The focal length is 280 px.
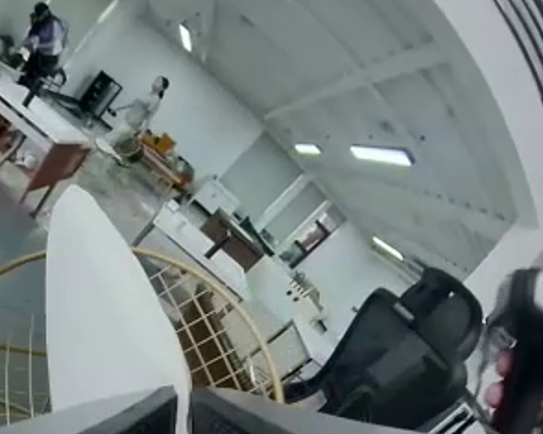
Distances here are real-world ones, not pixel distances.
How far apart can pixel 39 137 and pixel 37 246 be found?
580 mm

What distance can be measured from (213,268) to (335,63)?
2874mm

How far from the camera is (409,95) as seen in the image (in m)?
2.696

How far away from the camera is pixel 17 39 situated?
293.6cm

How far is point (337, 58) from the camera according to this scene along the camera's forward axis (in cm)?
305.9

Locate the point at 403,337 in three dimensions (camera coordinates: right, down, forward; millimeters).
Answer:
(400, 332, 784)

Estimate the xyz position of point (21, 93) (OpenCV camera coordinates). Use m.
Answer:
(-1.398, -0.814, 1.170)

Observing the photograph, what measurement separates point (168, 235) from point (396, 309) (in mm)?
1067

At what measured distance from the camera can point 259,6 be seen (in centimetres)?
309.2

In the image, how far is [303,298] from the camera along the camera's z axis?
16.396ft

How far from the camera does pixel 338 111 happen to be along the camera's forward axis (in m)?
4.101

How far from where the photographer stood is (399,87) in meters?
2.716

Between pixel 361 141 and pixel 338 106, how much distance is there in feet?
2.171

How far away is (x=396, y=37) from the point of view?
7.123ft
